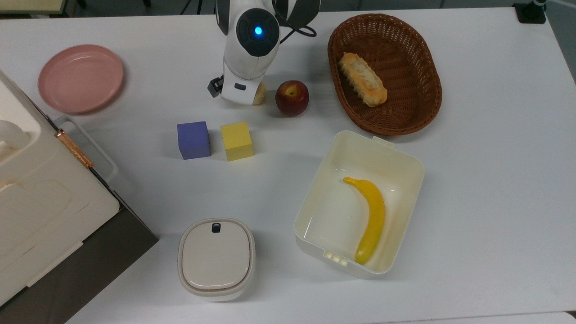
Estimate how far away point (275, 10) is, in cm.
67.7
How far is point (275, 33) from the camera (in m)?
0.631
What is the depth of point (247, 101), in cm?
77.0
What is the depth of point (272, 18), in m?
0.628
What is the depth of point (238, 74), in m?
0.739
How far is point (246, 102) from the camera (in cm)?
77.0
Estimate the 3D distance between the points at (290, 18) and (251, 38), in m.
0.112
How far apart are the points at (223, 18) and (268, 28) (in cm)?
9.1
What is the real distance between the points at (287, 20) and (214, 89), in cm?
24.0
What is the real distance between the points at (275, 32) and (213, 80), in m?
0.256
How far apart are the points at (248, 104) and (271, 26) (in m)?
0.184
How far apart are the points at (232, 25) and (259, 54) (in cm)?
6.4
